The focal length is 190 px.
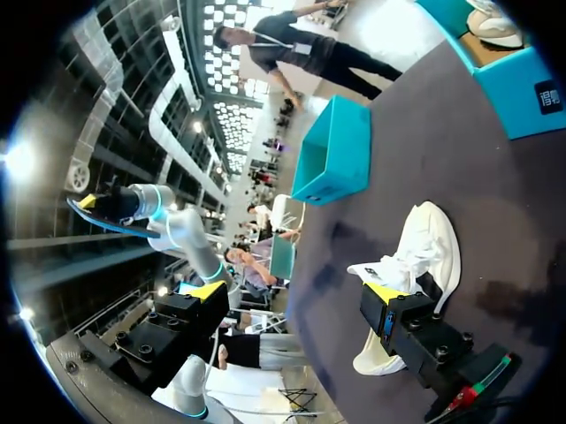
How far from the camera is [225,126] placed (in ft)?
21.478

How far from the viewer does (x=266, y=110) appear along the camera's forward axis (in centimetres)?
610.6

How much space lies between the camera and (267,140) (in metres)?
6.472

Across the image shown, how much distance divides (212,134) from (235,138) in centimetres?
106.1

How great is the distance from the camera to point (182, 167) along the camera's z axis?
5.995m

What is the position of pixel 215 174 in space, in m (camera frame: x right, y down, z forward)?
(-3.430, -1.829, 7.320)

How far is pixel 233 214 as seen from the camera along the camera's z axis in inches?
271.57

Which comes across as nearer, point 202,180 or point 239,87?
point 239,87

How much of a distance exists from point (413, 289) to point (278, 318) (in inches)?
155.56

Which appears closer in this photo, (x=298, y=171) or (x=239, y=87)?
(x=298, y=171)

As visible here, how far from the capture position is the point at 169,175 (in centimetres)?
552.7

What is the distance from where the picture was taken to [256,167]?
6736 mm

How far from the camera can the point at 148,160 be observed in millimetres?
4237

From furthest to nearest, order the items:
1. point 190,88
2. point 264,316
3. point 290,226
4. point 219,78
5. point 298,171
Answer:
point 219,78 > point 190,88 > point 264,316 > point 290,226 > point 298,171

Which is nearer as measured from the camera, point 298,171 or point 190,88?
point 298,171

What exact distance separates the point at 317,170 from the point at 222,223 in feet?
23.467

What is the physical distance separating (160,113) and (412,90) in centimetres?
628.2

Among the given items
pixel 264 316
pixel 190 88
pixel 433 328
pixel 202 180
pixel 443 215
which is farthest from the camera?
pixel 202 180

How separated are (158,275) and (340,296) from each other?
26.738 feet

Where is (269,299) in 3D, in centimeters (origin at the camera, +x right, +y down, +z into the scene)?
(-69.2, 217.1, 456.6)

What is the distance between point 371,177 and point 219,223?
24.817 feet

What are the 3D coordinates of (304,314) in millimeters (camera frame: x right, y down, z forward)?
(40, 422, 733)

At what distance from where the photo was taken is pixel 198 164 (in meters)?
6.654
